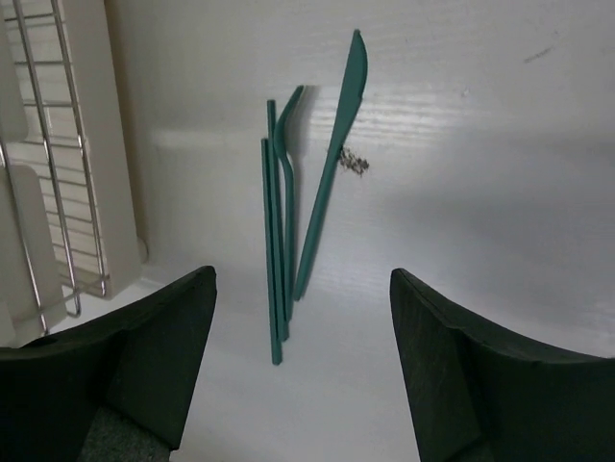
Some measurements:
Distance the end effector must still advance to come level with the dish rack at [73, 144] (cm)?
The dish rack at [73, 144]: 14.8 cm.
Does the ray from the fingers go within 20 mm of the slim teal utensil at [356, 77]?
no
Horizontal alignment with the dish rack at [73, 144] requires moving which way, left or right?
Left, judging by the image.
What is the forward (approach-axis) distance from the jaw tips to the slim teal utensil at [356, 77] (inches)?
5.2 in ahead.
